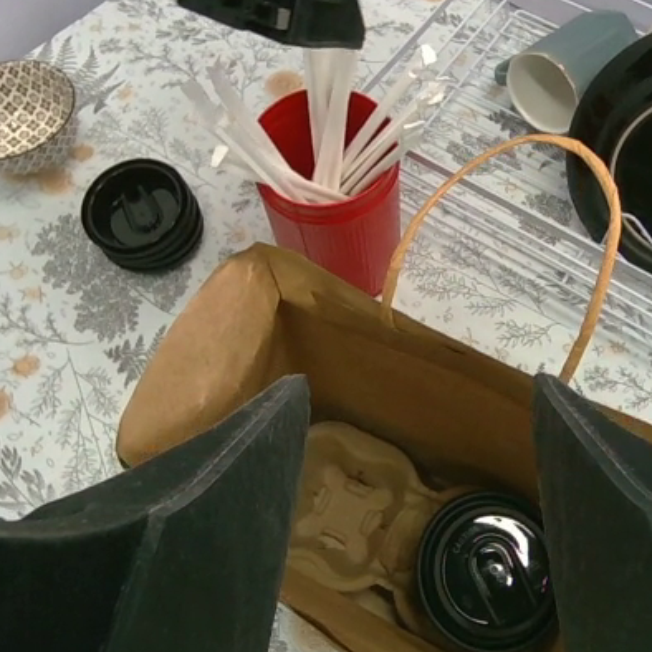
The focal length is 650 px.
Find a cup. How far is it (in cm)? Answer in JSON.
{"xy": [546, 76], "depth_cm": 58.8}
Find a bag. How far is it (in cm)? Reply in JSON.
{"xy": [270, 316], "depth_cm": 30.6}
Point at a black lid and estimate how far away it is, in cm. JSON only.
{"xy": [484, 581], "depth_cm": 36.3}
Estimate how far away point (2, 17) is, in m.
0.679
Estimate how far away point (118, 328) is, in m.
0.553
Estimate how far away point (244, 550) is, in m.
0.099
